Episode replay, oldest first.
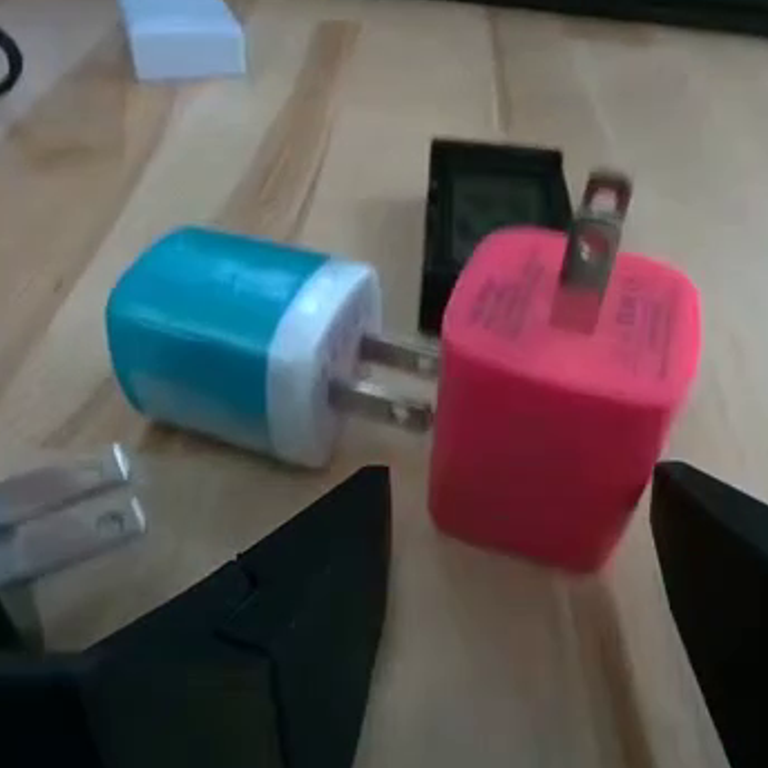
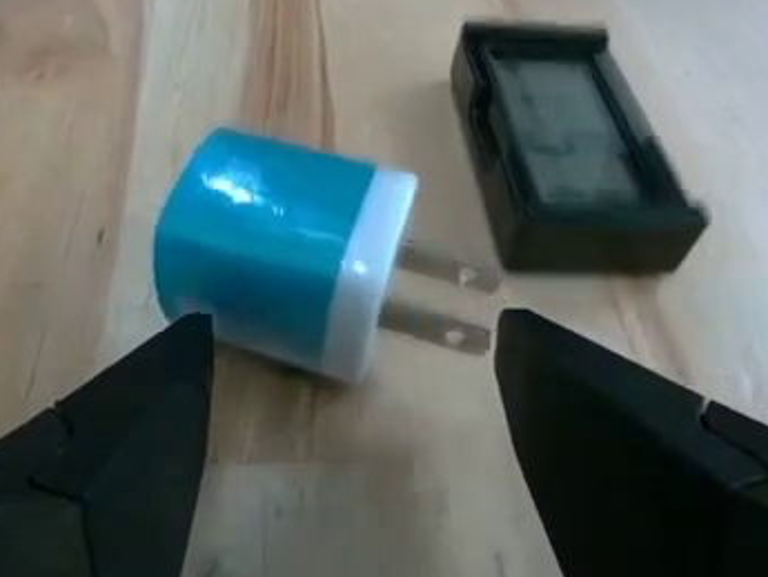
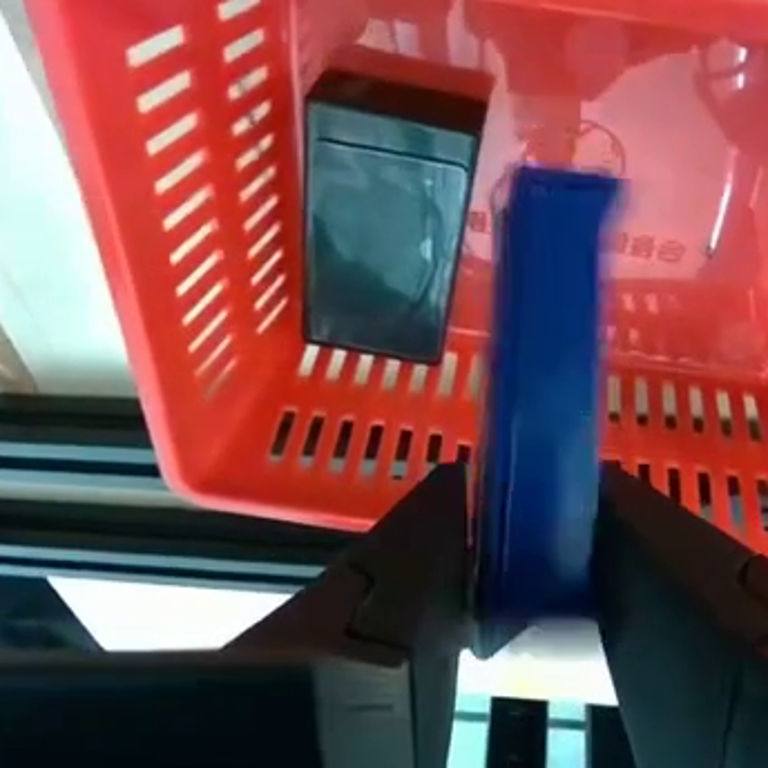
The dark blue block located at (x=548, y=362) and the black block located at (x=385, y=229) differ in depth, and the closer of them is the dark blue block.
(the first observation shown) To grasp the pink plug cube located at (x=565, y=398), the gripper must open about 30 mm.
